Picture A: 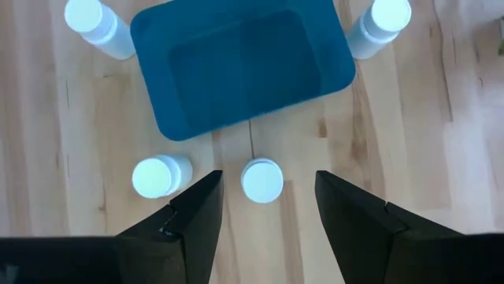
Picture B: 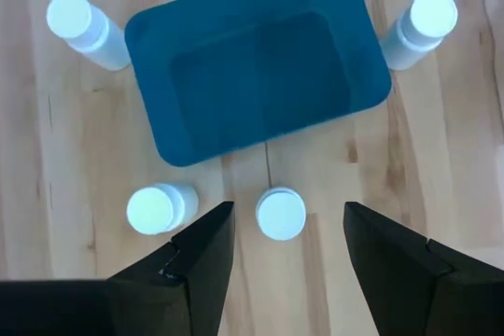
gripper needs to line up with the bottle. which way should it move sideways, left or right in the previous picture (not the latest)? right
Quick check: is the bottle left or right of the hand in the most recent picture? right
